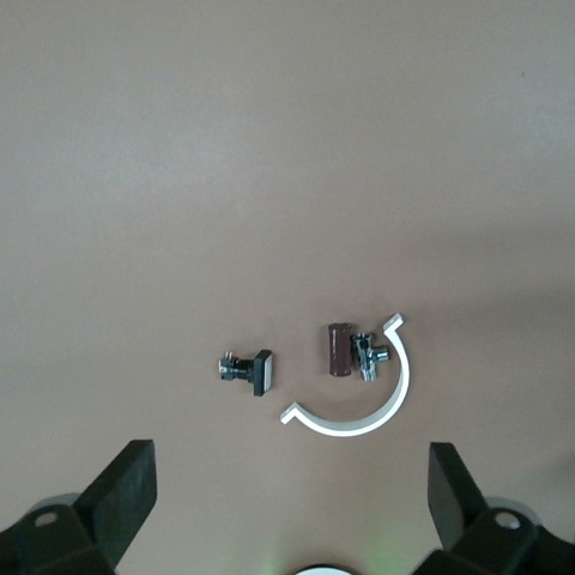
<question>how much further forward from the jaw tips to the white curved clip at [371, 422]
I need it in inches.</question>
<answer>16.1 inches</answer>
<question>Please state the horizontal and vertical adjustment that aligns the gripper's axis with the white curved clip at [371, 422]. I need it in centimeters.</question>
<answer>Right by 7.3 centimeters / down by 13.7 centimeters</answer>
